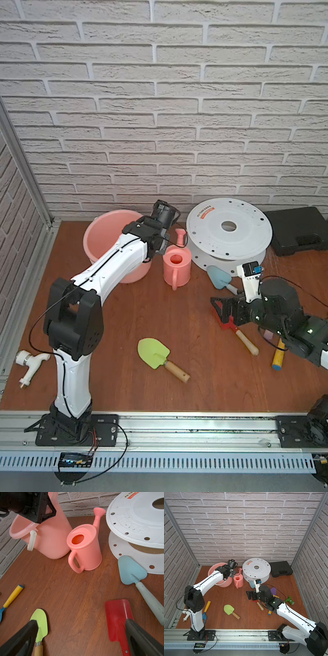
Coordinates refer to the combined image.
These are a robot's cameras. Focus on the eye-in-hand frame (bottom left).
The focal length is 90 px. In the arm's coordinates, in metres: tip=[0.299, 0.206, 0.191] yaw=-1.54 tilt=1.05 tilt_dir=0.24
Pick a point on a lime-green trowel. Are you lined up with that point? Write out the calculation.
Lime-green trowel: pixel (40, 622)
Spot straight below the gripper: (105, 630)
Offset right in the picture: about -0.212 m
Offset up in the picture: about 0.020 m
Picture right, in the arm's axes = (cos(yaw), sin(yaw)) = (cos(-1.54), sin(-1.54)) = (0.031, -1.000)
Picture up, in the arm's axes = (-sin(yaw), cos(yaw)) = (1.000, 0.031)
Move = offset right * picture right + offset up * picture up = -0.212 * (0.031, -1.000) + 0.020 * (1.000, 0.031) = (0.013, 0.213) m
Goal = tip + move = (0.299, 0.206) + (0.013, 0.213) = (0.312, 0.419) m
Distance to move = sqrt(0.013^2 + 0.213^2) = 0.213 m
Lined up (within 0.02 m)? 0.213 >= 0.02, so no
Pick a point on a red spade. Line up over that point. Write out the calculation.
Red spade: pixel (116, 616)
Spot straight below the gripper: (105, 630)
Offset right in the picture: about 0.032 m
Offset up in the picture: about 0.029 m
Picture right, in the arm's axes = (cos(yaw), sin(yaw)) = (cos(-1.54), sin(-1.54)) = (0.031, -1.000)
Picture up, in the arm's axes = (-sin(yaw), cos(yaw)) = (1.000, 0.031)
Move = offset right * picture right + offset up * picture up = 0.032 * (0.031, -1.000) + 0.029 * (1.000, 0.031) = (0.030, -0.031) m
Goal = tip + move = (0.299, 0.206) + (0.030, -0.031) = (0.329, 0.175) m
Distance to move = sqrt(0.030^2 + (-0.031)^2) = 0.043 m
Lined up before moving (within 0.02 m)? 0.043 >= 0.02, so no
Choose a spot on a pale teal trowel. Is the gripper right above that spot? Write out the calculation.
Pale teal trowel: pixel (131, 571)
Spot straight below the gripper: (105, 630)
Offset right in the picture: about 0.096 m
Offset up in the picture: about 0.146 m
Picture right, in the arm's axes = (cos(yaw), sin(yaw)) = (cos(-1.54), sin(-1.54)) = (0.031, -1.000)
Picture up, in the arm's axes = (-sin(yaw), cos(yaw)) = (1.000, 0.031)
Move = offset right * picture right + offset up * picture up = 0.096 * (0.031, -1.000) + 0.146 * (1.000, 0.031) = (0.149, -0.091) m
Goal = tip + move = (0.299, 0.206) + (0.149, -0.091) = (0.448, 0.115) m
Distance to move = sqrt(0.149^2 + (-0.091)^2) = 0.175 m
Lined up (within 0.02 m)? 0.175 >= 0.02, so no
